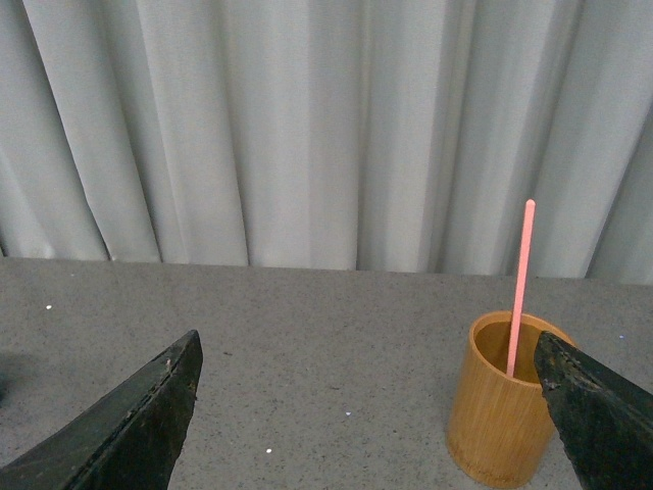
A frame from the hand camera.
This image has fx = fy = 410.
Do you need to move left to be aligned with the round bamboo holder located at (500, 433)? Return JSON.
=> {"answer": false}
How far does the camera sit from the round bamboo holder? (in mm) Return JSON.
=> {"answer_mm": 312}
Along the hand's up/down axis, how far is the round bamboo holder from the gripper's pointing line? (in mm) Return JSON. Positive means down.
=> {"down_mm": 209}
